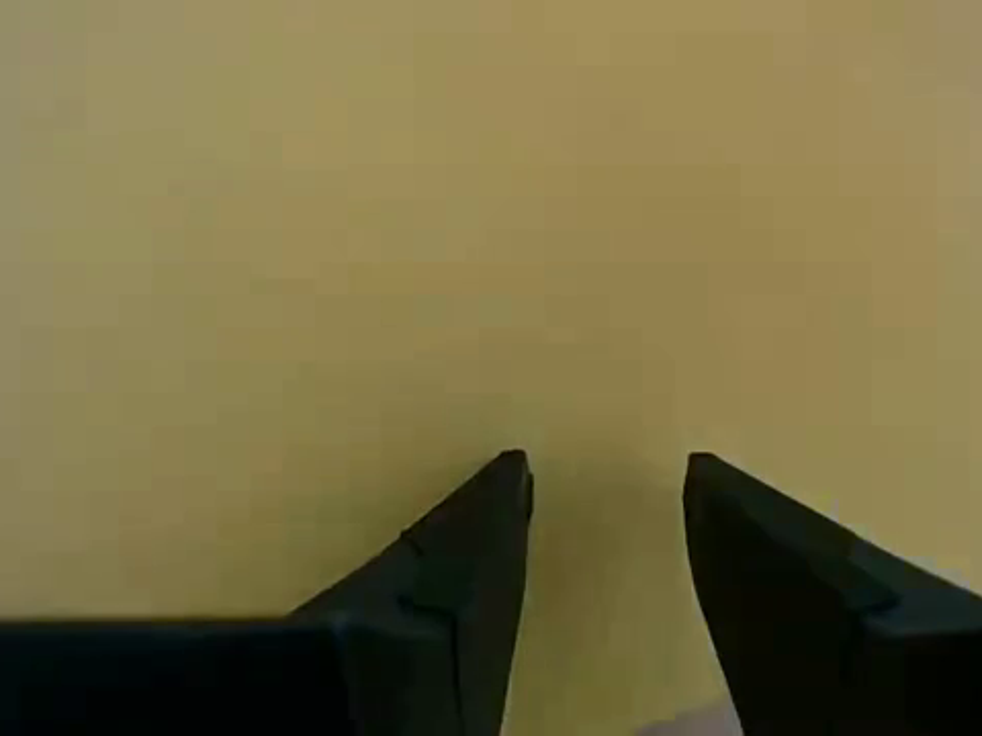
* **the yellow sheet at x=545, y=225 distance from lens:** 11.2 cm
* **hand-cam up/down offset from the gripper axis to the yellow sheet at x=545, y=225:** up: 4.1 cm
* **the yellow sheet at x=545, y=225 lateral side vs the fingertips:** left
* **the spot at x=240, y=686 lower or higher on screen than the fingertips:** lower
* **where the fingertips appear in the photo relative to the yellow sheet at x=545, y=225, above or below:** below
